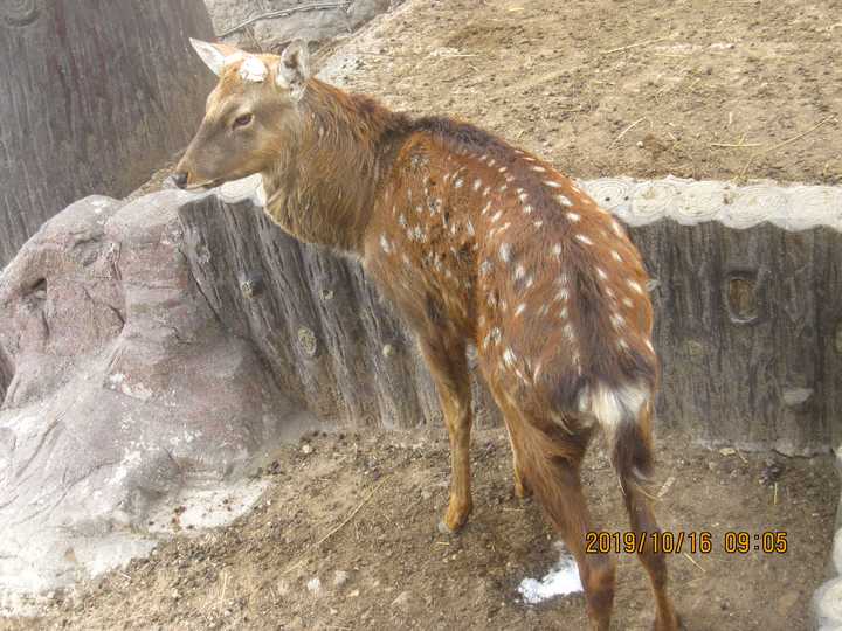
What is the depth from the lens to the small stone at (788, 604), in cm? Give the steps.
Edge pixels: (797, 592), (778, 612)
Real span across the line of sight ~ 10.1 cm
Span in pixels = sqrt((797 - 778)**2 + (612 - 592)**2) = 28 px
Focal length ~ 1050 px
Depth = focal length * real span / span in pixels = 1050 * 10.1 / 28 = 378.8 cm
